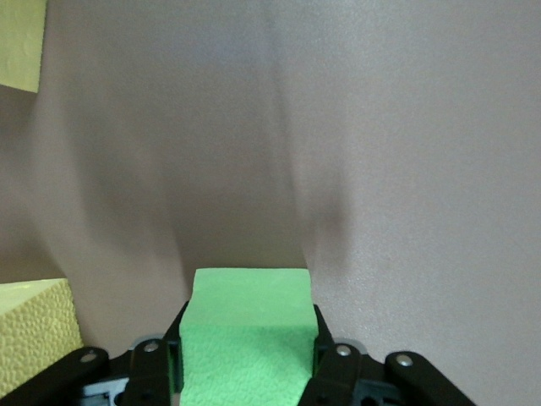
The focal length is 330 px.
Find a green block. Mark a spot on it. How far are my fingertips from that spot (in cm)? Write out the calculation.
Where the fingertips would meet: pixel (252, 330), depth ~ 16.4 cm
Green block: pixel (248, 331), depth ~ 12.2 cm
Ahead = object depth - fingertip depth = 12.2 - 16.4 = -4.2 cm
Right of the fingertips ~ 0.1 cm
Down from the fingertips ~ -1.6 cm
Distance = sqrt(ahead**2 + right**2 + down**2) = sqrt((-4.2)**2 + 0.1**2 + (-1.6)**2) = 4.5 cm
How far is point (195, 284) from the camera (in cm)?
15.4
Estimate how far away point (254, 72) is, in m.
0.162
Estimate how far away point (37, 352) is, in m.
0.167
